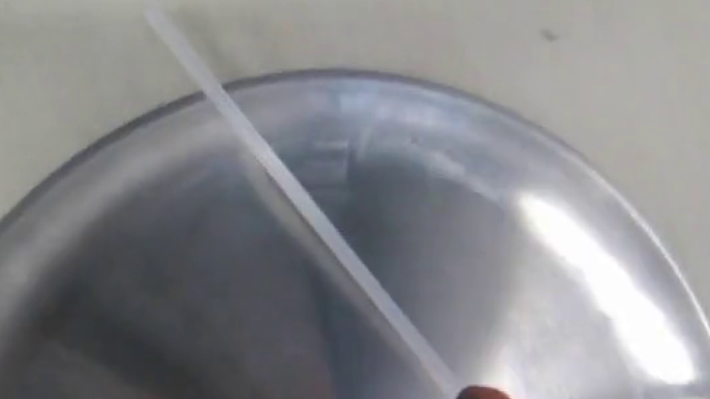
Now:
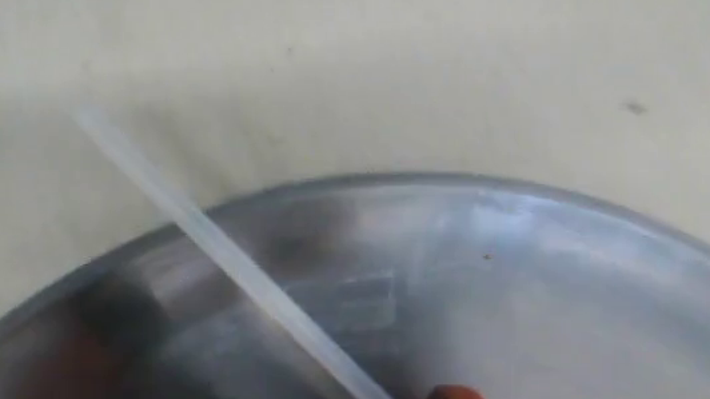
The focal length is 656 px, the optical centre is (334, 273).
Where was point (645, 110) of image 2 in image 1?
[557, 38]
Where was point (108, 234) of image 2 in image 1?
[160, 95]
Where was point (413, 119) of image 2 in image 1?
[377, 32]
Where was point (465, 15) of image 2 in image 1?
out of view
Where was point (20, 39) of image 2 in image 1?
out of view
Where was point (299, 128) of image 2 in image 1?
[294, 32]
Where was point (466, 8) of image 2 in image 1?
out of view
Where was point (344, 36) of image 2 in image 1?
out of view
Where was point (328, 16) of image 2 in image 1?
out of view
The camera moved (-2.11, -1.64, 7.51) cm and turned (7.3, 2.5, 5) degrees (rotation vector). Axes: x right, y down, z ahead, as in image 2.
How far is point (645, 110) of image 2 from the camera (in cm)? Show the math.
Same point in image 1: (557, 38)
Lens distortion: small
With the camera's turn undone = (557, 38) rotated by (-7.3, -2.5, -5) degrees = (501, 115)
Shift in x = 501 - 645 = -144 px
Pixels from centre = 501 - 334 = 167 px
Depth = (focal length × move right - pixels from centre × move ahead) / shift = (656 × (-2.11) - 167 × 7.51) / (-144) = (-1384.16 - 1254.17) / (-144) = -2638.33 / (-144) = 18.3 cm
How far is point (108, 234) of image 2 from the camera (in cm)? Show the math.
Same point in image 1: (160, 95)
Lens distortion: small
With the camera's turn undone = (160, 95) rotated by (-7.3, -2.5, -5) degrees = (123, 197)
Shift in y = 197 - 234 = -37 px
Pixels from centre = 197 - 273 = -76 px
Depth = (focal length × move down - pixels from centre × move ahead) / shift = (656 × (-1.64) - (-76) × 7.51) / (-37) = (-1075.84 - (-570.76)) / (-37) = -505.08 / (-37) = 13.7 cm
